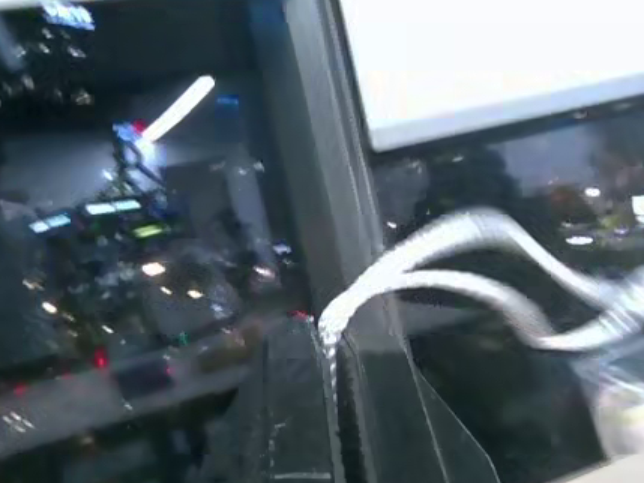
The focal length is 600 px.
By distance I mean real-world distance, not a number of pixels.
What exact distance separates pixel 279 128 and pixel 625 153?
56.1cm

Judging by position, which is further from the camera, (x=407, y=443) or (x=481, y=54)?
(x=481, y=54)

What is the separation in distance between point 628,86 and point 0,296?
0.962 meters

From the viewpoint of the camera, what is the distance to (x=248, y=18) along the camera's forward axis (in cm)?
81.3

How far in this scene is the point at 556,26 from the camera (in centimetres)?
90.3

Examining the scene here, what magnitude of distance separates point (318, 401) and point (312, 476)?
1.2 cm

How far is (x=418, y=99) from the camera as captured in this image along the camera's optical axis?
2.686 feet

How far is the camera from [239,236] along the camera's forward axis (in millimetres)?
829

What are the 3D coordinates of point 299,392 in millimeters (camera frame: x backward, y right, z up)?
(-73, -3, -19)

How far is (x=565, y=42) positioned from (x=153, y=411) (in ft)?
2.596

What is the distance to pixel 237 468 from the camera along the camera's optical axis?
0.064m

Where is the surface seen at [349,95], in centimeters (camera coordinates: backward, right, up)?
(-79.0, 3.3, 18.8)

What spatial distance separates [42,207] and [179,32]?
0.298 m

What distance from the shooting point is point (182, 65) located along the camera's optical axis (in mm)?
803

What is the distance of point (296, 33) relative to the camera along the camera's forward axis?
78.8cm

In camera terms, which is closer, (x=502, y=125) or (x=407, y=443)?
(x=407, y=443)

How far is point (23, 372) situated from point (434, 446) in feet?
2.675

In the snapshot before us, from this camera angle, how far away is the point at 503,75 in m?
0.873

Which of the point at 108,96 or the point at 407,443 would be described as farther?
the point at 108,96

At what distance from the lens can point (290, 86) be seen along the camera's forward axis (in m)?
0.813

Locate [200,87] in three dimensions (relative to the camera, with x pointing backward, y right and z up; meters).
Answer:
(-0.813, -0.167, 0.210)
